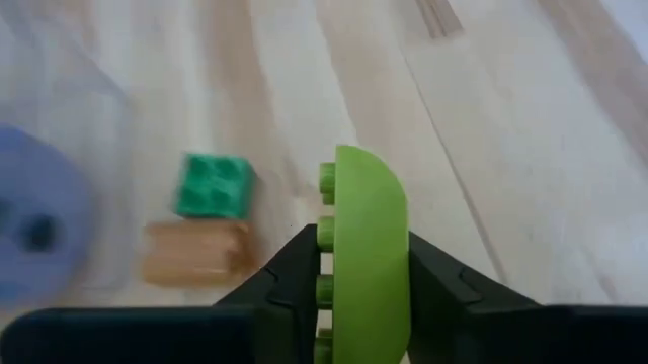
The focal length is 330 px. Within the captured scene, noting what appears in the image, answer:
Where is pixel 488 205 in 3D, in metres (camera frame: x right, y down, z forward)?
(0.085, 0.011, 0.171)

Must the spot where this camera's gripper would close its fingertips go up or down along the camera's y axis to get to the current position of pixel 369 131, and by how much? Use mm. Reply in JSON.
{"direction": "up", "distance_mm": 50}

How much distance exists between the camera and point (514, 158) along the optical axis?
180 mm

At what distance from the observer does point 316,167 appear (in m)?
0.19

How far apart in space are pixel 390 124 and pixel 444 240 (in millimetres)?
73

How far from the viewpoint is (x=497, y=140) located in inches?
7.27

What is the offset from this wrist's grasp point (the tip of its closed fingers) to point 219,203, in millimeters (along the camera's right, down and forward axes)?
(-61, -10, 48)

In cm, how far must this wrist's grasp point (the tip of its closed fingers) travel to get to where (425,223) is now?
7.4

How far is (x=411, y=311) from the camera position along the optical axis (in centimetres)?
8.0

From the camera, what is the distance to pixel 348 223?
8.4cm

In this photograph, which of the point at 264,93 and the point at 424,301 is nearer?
the point at 424,301

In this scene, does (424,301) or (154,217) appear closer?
(424,301)

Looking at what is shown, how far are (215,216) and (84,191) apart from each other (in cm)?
7.6

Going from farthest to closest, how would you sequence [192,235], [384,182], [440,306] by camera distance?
[192,235] → [384,182] → [440,306]

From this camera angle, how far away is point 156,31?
0.772 ft

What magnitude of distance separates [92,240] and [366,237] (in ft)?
0.54

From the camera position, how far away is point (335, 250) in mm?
82

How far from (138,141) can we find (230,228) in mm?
101

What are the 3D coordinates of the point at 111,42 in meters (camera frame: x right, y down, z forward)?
(-0.154, -0.103, 0.234)

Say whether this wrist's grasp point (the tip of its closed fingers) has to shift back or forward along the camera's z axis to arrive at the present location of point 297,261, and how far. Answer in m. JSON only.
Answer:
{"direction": "back", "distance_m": 0.032}

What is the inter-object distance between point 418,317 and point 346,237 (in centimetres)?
2.5

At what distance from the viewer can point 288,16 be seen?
0.23 meters

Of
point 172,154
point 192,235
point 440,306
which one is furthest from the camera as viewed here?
point 172,154

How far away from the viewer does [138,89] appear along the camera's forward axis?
0.22 m

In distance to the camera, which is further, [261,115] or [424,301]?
[261,115]

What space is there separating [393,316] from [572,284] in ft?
0.42

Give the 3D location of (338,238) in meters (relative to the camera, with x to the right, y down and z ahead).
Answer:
(0.003, 0.013, 0.083)
